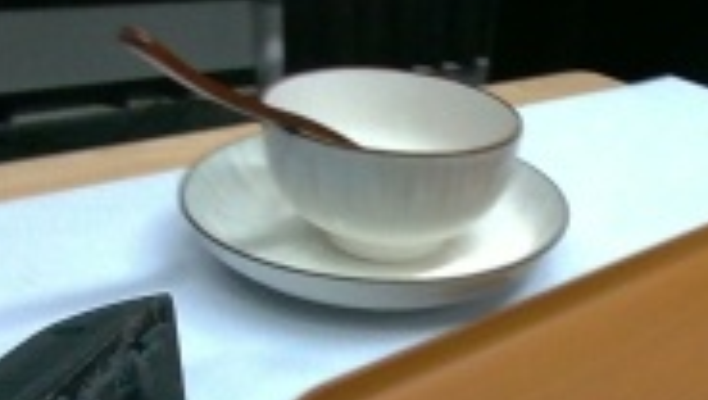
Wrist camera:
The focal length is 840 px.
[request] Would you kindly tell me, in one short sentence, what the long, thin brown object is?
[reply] It is a brown spoon.
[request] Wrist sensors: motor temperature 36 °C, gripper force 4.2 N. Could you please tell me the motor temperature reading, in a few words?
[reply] It is 36 °C.
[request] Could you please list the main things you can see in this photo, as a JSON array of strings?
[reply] ["white bowl", "white saucer", "brown spoon", "white cloth or mat", "wooden surface", "dark gripper finger"]
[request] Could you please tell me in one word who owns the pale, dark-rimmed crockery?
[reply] Unknown
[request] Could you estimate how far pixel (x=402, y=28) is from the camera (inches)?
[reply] 104.3 in
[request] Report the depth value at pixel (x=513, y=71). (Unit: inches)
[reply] 67.7 in
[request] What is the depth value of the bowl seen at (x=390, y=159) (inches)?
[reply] 13.1 in
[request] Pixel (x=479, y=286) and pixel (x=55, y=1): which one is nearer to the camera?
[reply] pixel (x=479, y=286)
